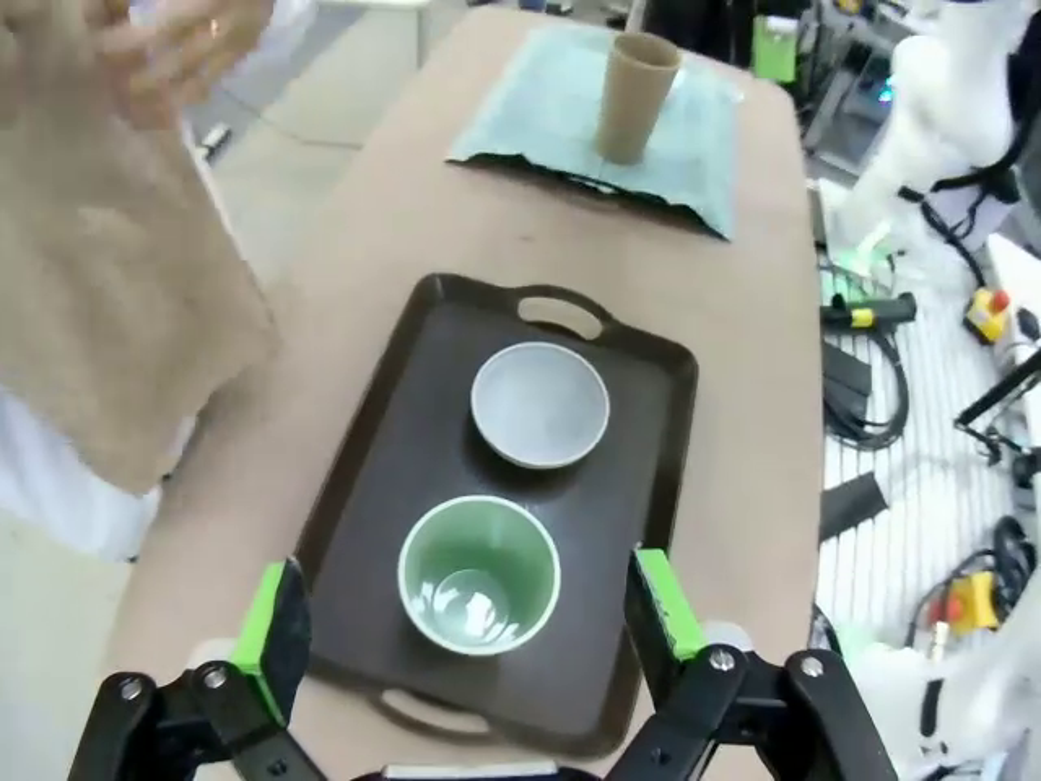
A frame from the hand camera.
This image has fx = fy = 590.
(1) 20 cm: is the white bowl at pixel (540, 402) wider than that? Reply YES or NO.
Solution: NO.
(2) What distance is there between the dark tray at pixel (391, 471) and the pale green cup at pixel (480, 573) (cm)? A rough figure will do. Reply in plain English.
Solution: 12 cm or so.
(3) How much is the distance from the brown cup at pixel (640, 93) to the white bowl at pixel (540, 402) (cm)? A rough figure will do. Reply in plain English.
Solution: Best guess: 38 cm.
